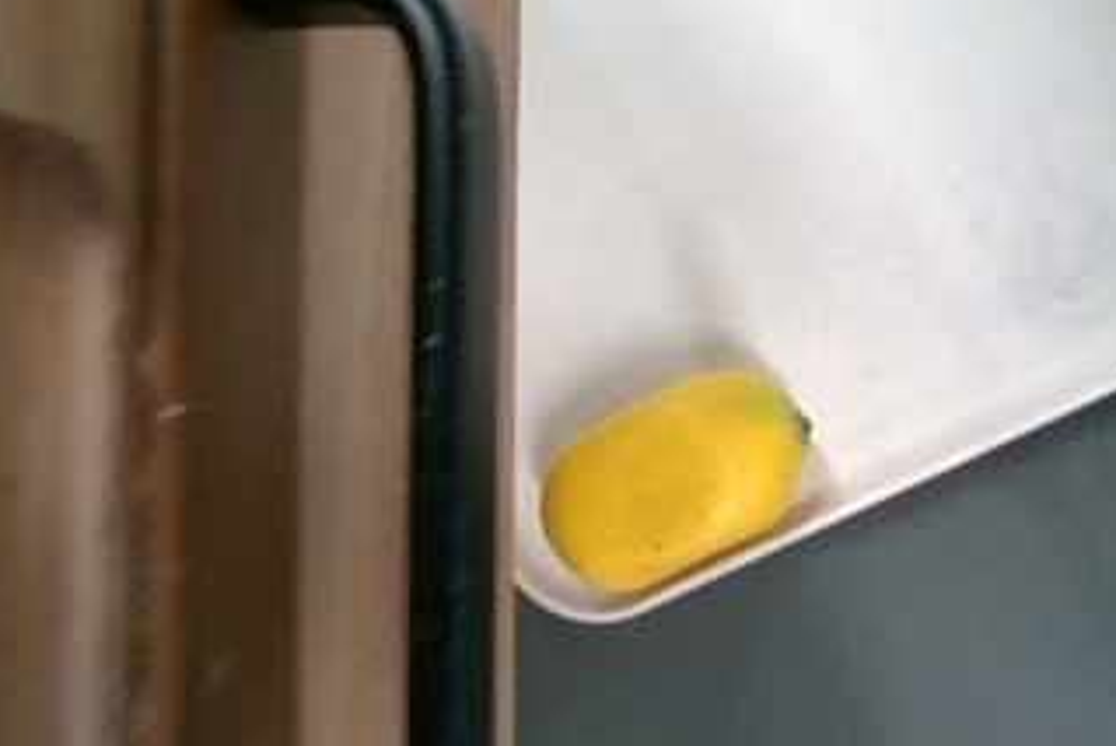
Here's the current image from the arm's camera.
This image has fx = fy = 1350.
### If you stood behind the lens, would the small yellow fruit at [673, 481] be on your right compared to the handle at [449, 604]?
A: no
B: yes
B: yes

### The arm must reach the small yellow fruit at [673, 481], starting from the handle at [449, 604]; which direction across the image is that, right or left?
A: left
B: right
B: right

